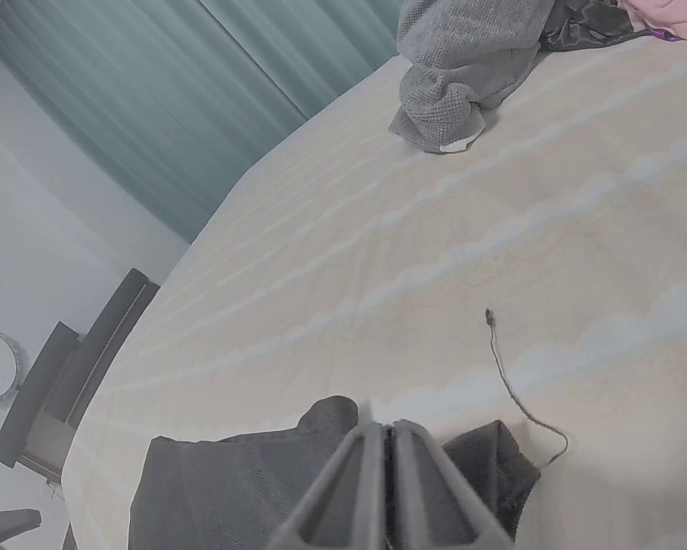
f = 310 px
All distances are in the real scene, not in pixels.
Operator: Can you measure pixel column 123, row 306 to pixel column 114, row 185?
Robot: 95.2 centimeters
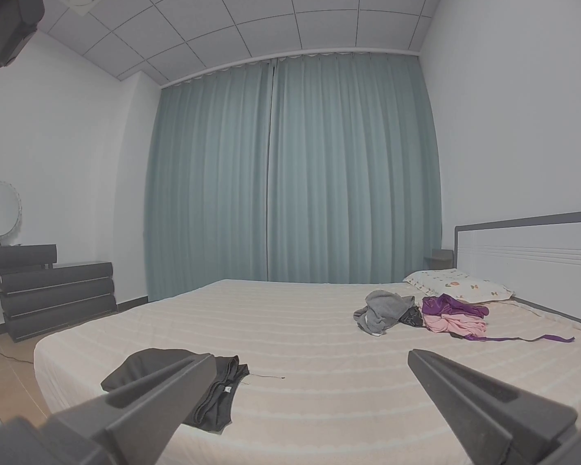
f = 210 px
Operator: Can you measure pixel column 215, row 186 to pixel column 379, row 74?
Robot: 215.1 centimeters
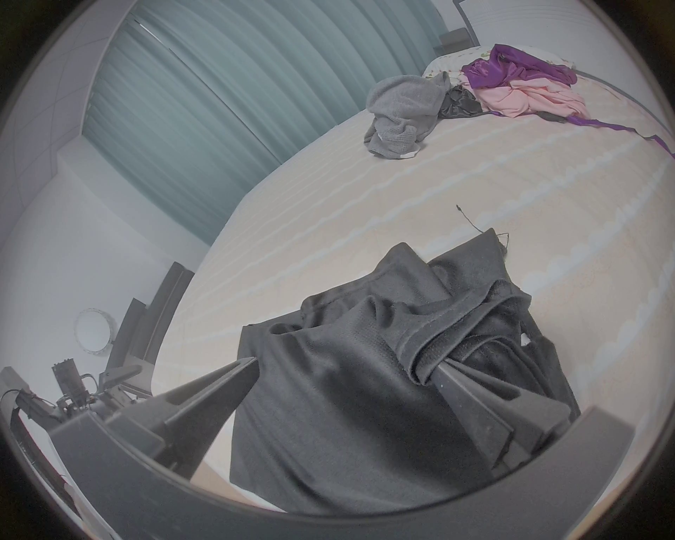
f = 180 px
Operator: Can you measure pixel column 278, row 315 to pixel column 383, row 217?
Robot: 19.0 centimeters
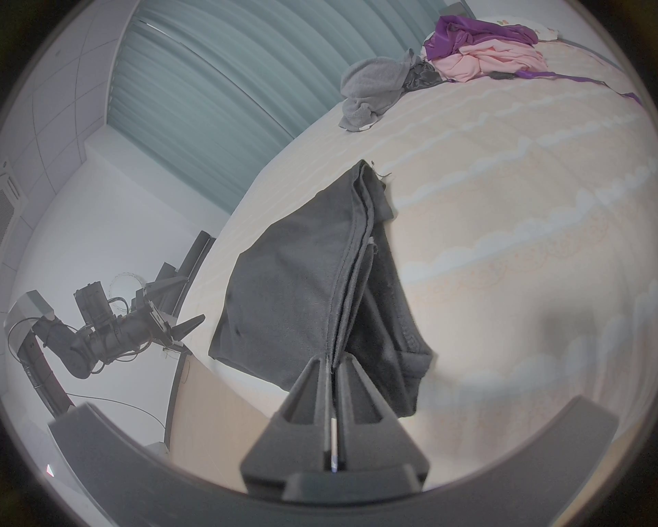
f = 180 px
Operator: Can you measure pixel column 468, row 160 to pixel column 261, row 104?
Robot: 181.1 centimeters
